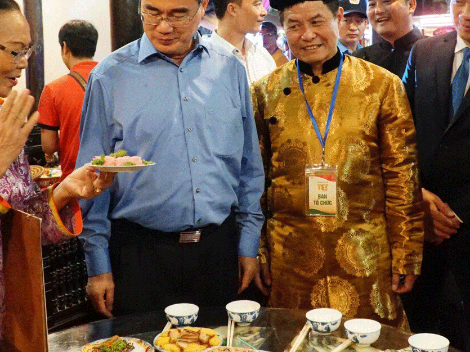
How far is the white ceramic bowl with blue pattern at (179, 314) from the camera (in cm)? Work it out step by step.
Opposite edges: (164, 311), (198, 311)
Actual size ~ 10.8 cm
Apparent size = 198 - 164 = 34 px
Focal length ~ 580 px
Depth = focal length * actual size / apparent size = 580 * 10.8 / 34 = 184.2 cm
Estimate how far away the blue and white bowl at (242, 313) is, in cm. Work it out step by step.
Opposite edges: (225, 307), (260, 307)
Actual size ~ 11.2 cm
Apparent size = 260 - 225 = 35 px
Depth = focal length * actual size / apparent size = 580 * 11.2 / 35 = 185.6 cm
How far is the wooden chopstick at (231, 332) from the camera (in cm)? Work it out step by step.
Opposite edges: (232, 318), (228, 346)
Actual size ~ 8.9 cm
Apparent size = sqrt((232 - 228)**2 + (346 - 318)**2) = 28 px
Depth = focal length * actual size / apparent size = 580 * 8.9 / 28 = 184.4 cm
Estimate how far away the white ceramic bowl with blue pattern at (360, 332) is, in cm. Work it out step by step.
Opposite edges: (344, 326), (381, 326)
Actual size ~ 10.9 cm
Apparent size = 381 - 344 = 37 px
Depth = focal length * actual size / apparent size = 580 * 10.9 / 37 = 170.9 cm
